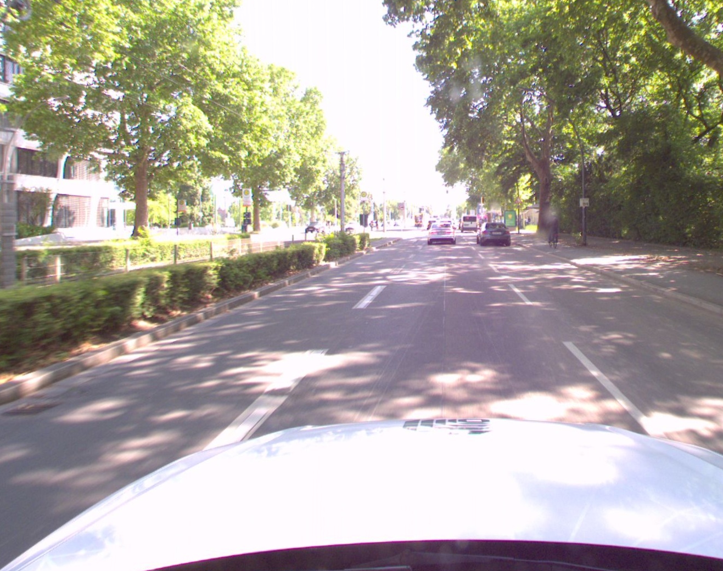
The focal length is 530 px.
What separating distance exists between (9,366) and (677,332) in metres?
8.05

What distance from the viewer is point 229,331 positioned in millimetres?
8289

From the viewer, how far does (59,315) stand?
22.9ft

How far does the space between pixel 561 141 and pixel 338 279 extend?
3089cm

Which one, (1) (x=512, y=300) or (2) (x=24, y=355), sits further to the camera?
(1) (x=512, y=300)

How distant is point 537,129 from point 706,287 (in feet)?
99.8

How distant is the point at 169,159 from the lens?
4625cm

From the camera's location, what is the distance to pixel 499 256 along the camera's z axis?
2267cm

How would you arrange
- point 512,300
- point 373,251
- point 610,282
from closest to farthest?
point 512,300 → point 610,282 → point 373,251

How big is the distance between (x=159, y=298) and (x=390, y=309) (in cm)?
369

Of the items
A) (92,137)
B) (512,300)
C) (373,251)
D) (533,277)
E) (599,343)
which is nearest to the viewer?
(599,343)

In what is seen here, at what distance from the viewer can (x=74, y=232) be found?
2125 inches

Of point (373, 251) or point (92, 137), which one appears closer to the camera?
point (373, 251)

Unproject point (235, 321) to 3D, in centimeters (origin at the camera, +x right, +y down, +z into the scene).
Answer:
(-200, 53, 930)

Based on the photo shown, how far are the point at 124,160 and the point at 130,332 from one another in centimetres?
3492

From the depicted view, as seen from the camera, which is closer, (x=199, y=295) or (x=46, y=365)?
(x=46, y=365)

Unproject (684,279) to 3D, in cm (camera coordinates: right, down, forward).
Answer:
(754, -10, 1156)

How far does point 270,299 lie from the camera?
11.7 meters

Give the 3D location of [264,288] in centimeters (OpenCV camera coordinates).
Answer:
(-212, 2, 1276)

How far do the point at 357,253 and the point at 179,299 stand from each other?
16.6 m

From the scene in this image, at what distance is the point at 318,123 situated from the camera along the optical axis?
217 ft

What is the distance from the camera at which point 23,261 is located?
11546 mm

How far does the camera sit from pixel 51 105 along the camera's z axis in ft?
115
